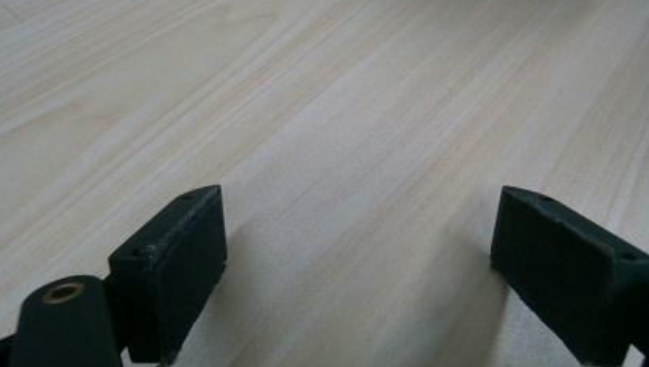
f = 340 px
Which is closer: the spot at pixel (489, 288), the spot at pixel (18, 35)?
Answer:
the spot at pixel (489, 288)
does the camera sit more than 0.05m from the spot at pixel (415, 160)
Reply YES or NO.
Answer:
YES
Can you tell how far the spot at pixel (396, 127) is from the camera?
Answer:
0.125m
depth from camera for the spot at pixel (296, 206)
Answer:
0.110m
does the spot at pixel (588, 117) sit further than 0.05m away from the lens
Reply YES or NO.
Answer:
YES
the depth at the spot at pixel (440, 105)?
Answer:
0.130m
How far off is the spot at pixel (415, 160) from the spot at pixel (588, 117)?
Answer:
0.070m
